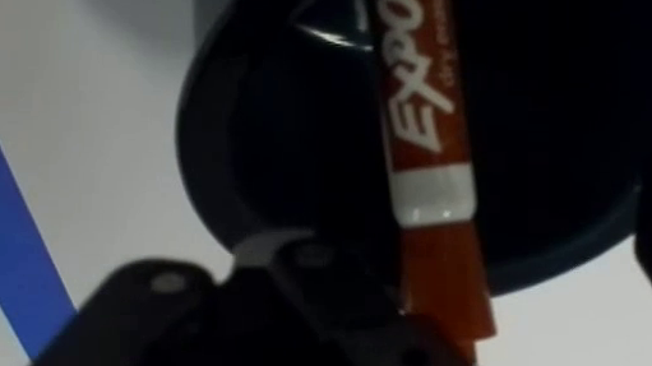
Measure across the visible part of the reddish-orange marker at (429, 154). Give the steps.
Physical span ≈ 1.6 cm
Opposite edges: (387, 160), (469, 149)
Span in the image = √((469 - 387)² + (160 - 149)²) = 83 px
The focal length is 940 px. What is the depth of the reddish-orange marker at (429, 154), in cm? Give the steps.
Depth = focal length × physical span / span in the image = 940 × 1.6 / 83 = 18.1 cm
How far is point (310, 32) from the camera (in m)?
0.25
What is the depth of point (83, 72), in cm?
26.6
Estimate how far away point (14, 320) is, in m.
0.33
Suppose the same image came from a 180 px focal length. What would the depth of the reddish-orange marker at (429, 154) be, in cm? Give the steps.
Depth = focal length × physical span / span in the image = 180 × 1.6 / 83 = 3.5 cm
